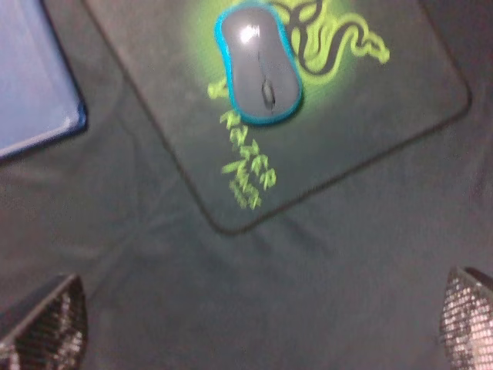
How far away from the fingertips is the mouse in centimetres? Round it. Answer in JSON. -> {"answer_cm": 27}
